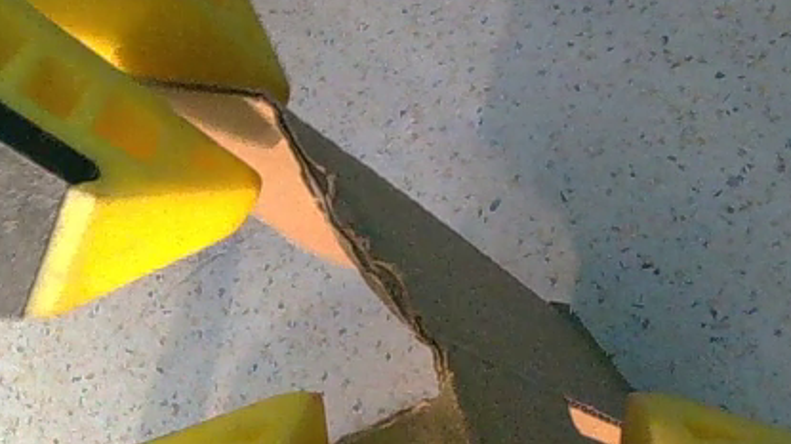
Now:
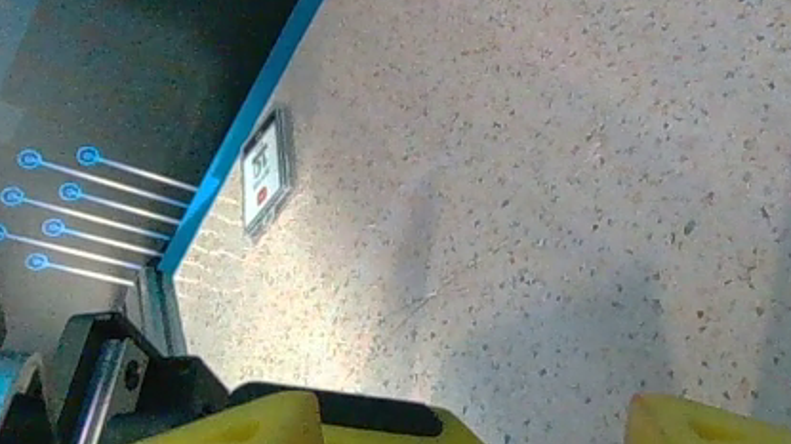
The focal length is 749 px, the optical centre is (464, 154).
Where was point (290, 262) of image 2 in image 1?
hidden
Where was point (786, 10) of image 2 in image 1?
[594, 24]
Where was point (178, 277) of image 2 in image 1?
out of view
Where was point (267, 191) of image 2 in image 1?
hidden
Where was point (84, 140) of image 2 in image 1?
out of view
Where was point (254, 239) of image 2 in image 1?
out of view
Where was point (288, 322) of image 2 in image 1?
hidden
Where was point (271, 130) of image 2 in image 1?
hidden
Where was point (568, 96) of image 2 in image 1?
[384, 70]
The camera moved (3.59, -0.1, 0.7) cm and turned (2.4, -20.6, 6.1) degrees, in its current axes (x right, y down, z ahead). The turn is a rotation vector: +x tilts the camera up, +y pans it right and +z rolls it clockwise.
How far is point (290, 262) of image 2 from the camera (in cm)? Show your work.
In image 1: hidden, so can't triangulate
Depth: about 46.3 cm
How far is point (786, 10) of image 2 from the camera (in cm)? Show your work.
In image 1: (594, 24)
Lens distortion: small
Without the rotation = (594, 24) rotated by (-2.4, 20.6, -6.1) degrees = (885, 10)
Shift in x = 885 - 786 = 99 px
Pixels from centre = 885 - 464 = 421 px
Depth = (focal length * move right - pixels from centre * move ahead) / shift = (749 * 3.59 - 421 * 0.7) / 99 = (2688.91 - 294.7) / 99 = 2394.21 / 99 = 24.2 cm
